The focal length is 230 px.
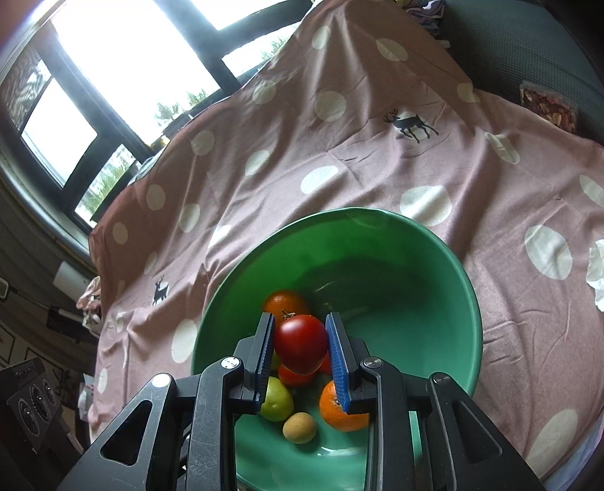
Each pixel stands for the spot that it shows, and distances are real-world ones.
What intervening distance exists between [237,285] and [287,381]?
0.320ft

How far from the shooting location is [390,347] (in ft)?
0.561

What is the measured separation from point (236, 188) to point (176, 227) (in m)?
0.188

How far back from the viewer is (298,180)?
0.394 meters

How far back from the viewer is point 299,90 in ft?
1.395

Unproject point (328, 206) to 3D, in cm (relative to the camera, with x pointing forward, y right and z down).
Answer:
(31.4, 3.8, -7.2)

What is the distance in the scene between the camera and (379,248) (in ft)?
0.612

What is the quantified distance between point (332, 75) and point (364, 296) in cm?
45.1

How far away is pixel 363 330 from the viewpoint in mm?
192

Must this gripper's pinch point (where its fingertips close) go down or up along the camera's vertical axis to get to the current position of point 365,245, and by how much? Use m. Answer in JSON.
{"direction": "up", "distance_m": 0.048}

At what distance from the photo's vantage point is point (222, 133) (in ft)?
1.627

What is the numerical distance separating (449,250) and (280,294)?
0.479ft

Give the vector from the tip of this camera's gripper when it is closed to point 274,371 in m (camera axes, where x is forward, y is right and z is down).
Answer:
(0.070, -0.026, 0.068)

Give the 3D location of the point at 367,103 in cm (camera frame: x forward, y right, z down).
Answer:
(36.0, 12.7, -29.8)

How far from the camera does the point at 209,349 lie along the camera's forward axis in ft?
0.602

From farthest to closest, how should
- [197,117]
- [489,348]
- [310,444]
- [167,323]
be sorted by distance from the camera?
1. [197,117]
2. [167,323]
3. [310,444]
4. [489,348]

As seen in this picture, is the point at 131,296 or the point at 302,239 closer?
the point at 302,239

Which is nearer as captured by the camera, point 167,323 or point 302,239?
point 302,239

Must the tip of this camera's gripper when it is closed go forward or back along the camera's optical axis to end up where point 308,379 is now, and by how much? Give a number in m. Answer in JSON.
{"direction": "forward", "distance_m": 0.050}

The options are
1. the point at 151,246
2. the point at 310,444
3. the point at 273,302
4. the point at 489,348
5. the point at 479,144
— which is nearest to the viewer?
the point at 489,348

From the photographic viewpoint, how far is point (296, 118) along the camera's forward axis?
17.44 inches

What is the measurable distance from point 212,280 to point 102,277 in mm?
634

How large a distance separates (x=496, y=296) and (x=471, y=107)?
0.377 meters

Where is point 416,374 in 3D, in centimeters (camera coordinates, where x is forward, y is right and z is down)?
(14.4, 8.6, 8.6)

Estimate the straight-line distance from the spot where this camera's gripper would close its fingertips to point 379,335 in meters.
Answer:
0.088

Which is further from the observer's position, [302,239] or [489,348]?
[302,239]

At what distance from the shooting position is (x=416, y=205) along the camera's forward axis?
0.244m
